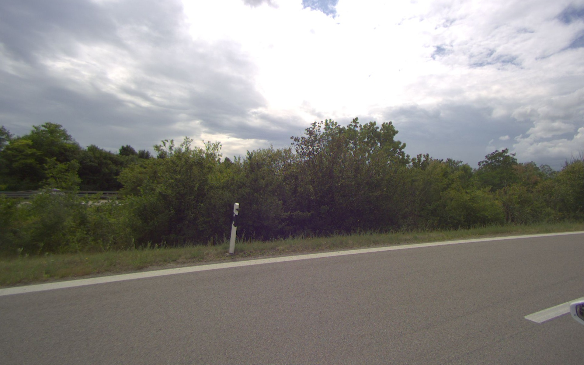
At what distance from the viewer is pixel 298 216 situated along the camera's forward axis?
1251 cm

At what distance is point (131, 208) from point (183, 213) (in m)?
1.84

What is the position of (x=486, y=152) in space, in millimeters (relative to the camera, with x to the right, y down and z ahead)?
(46104, -7412, 71896)

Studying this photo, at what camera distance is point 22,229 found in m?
10.1

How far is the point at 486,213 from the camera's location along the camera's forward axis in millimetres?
17159

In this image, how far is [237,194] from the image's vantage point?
11.1 meters

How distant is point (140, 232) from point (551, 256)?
39.8 ft

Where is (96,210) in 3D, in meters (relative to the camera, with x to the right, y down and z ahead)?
(-8.48, 1.09, 12.86)

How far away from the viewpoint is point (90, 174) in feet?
179

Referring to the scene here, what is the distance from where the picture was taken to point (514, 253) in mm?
6730

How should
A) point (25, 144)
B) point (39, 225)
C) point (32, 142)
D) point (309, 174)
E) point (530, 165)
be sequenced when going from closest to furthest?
point (39, 225) → point (309, 174) → point (25, 144) → point (32, 142) → point (530, 165)

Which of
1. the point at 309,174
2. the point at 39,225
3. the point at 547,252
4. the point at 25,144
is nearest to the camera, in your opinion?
the point at 547,252

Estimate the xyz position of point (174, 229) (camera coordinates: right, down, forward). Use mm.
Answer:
(-4804, 1736, 11973)

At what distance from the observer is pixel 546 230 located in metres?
10.5

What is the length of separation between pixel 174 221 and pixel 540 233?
43.0 ft

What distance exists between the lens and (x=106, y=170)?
5685 cm

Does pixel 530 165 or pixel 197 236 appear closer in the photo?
pixel 197 236

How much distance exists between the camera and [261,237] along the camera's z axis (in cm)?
1201

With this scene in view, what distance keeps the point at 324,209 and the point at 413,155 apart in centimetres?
1343

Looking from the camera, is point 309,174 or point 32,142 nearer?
point 309,174

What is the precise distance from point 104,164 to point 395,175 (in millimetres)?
60109

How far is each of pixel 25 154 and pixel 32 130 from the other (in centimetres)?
622
